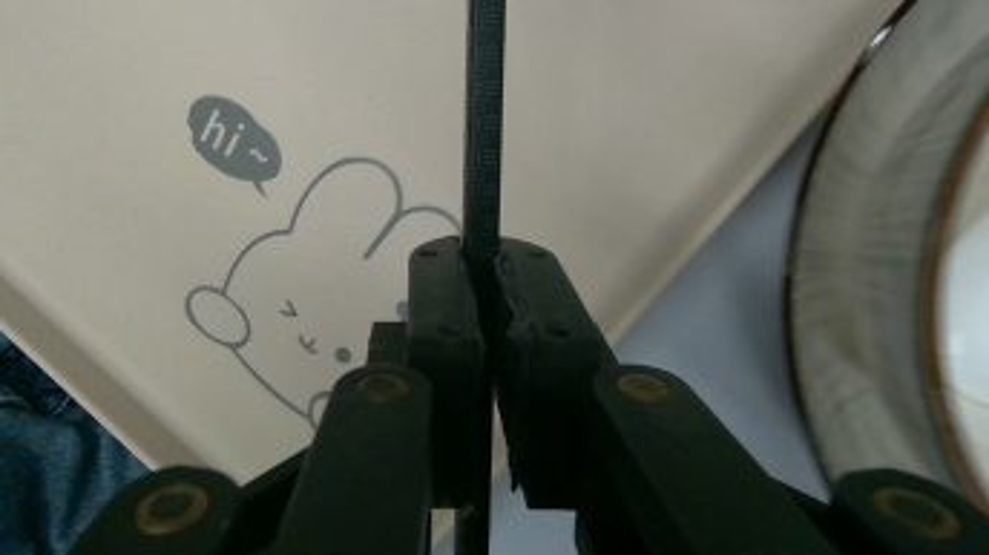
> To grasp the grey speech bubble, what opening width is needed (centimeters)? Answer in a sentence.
The grey speech bubble is roughly 1.8 cm across.
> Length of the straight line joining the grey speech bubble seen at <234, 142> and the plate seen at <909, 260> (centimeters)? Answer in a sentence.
The vector from the grey speech bubble seen at <234, 142> to the plate seen at <909, 260> has a length of 15.6 cm.
